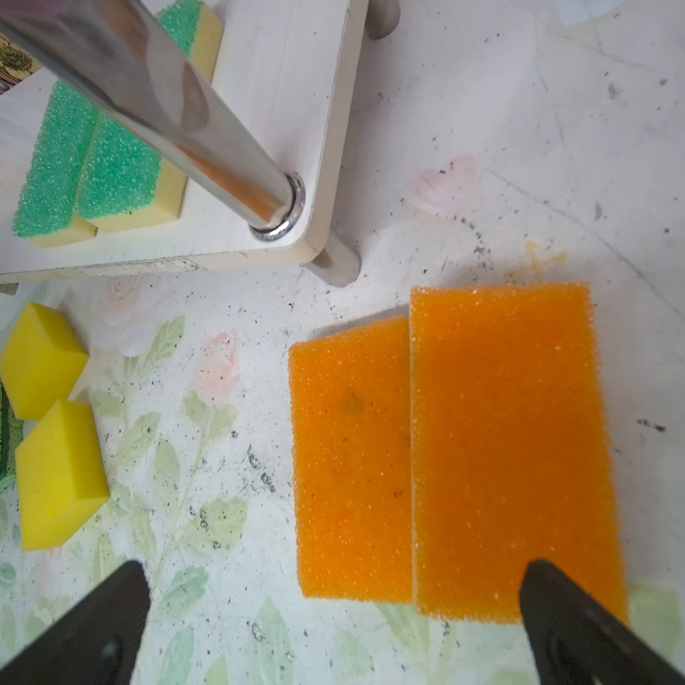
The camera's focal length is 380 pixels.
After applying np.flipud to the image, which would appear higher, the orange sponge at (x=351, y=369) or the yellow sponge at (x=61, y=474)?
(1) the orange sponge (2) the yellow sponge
2
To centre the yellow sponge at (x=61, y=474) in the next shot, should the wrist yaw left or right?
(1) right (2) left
2
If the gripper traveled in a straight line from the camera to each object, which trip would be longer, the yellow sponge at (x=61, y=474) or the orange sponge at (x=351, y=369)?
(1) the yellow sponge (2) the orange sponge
1
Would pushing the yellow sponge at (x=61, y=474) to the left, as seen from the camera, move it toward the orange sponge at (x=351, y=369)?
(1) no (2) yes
1
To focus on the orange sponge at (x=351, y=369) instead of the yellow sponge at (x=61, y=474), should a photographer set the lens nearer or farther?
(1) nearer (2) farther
1
